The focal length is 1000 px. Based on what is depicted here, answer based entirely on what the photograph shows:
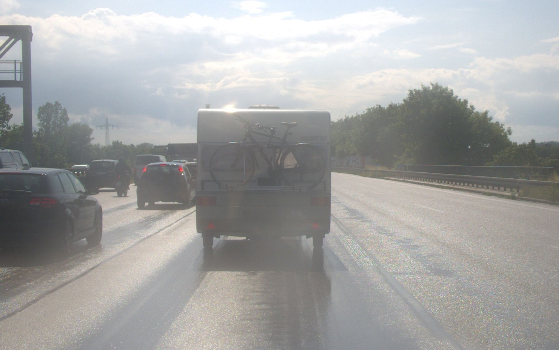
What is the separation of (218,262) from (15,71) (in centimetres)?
3565

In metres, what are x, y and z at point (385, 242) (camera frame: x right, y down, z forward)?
(2.01, 1.32, 18.67)

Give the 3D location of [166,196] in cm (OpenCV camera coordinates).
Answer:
(-351, 79, 3159)

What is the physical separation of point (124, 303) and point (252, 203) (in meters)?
4.95

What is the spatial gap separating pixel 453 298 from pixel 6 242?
6.82m

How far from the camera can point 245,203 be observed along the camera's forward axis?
50.8 ft

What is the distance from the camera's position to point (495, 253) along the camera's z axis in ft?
54.4

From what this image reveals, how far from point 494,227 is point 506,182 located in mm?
26648

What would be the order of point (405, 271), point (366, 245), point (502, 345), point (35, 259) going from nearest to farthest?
1. point (502, 345)
2. point (405, 271)
3. point (35, 259)
4. point (366, 245)

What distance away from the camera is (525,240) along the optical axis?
61.8 ft

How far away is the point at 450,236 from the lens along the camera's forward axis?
65.5 feet

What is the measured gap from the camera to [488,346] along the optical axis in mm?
8186

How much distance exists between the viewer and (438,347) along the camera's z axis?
26.6ft

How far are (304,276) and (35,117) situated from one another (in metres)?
34.7

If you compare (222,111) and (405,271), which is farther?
(222,111)

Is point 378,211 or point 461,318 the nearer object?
point 461,318

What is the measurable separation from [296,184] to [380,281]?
2955 millimetres

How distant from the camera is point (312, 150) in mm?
15623

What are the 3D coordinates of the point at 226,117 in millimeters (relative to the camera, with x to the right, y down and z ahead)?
(-809, -853, 15751)

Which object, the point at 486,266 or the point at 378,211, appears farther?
the point at 378,211

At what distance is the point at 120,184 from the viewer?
41964 millimetres

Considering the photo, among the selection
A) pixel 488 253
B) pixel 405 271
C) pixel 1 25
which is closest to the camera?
pixel 405 271

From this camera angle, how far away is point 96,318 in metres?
9.65
